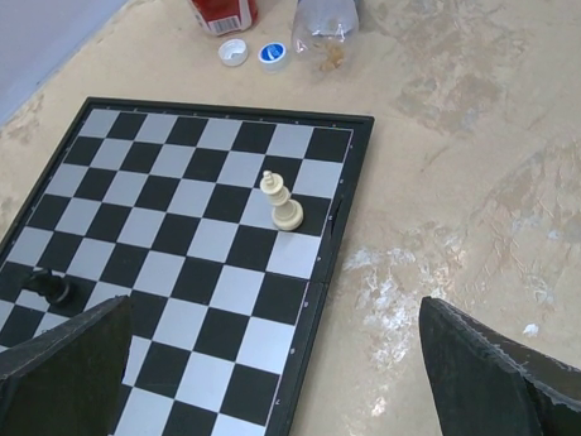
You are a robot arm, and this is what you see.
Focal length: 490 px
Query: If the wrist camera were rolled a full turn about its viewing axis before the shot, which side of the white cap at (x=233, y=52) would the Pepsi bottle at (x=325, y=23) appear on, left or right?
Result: Right.
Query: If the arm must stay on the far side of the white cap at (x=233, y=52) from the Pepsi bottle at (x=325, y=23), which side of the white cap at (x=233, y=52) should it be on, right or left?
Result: Left.
